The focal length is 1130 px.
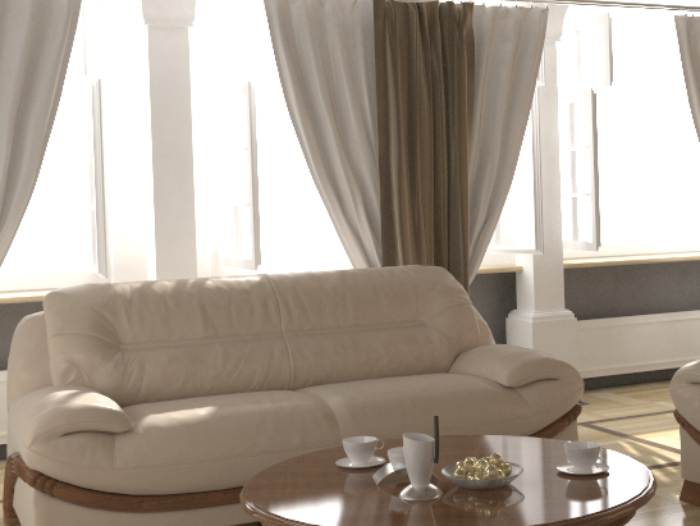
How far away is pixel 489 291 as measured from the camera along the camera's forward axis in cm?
669

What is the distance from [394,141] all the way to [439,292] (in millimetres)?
943

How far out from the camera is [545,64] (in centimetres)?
636

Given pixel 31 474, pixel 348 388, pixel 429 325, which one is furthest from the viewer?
pixel 429 325

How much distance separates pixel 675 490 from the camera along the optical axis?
446 centimetres

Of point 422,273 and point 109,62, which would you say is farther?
point 109,62

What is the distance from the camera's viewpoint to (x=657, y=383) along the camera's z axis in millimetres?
7059

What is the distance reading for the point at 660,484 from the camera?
15.0 ft

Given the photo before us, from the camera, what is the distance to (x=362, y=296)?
482cm

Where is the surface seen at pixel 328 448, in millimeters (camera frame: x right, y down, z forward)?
(-74, 656, 4068)

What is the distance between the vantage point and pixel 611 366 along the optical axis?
6.89 metres

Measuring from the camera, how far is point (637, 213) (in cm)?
723

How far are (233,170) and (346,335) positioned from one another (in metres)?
1.49

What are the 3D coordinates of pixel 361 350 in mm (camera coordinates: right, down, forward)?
(50, 356, 4685)

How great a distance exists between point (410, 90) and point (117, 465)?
258cm

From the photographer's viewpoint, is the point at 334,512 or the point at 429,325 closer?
the point at 334,512

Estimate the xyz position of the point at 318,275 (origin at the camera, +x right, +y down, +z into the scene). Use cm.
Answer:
(-13, 5, 488)

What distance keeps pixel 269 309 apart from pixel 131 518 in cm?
110

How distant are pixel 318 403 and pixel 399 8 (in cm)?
229

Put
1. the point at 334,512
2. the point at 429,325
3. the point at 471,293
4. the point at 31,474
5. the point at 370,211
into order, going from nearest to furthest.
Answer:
the point at 334,512 → the point at 31,474 → the point at 429,325 → the point at 370,211 → the point at 471,293

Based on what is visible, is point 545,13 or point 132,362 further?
point 545,13

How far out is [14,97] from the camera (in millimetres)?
4965

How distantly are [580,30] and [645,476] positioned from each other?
402cm
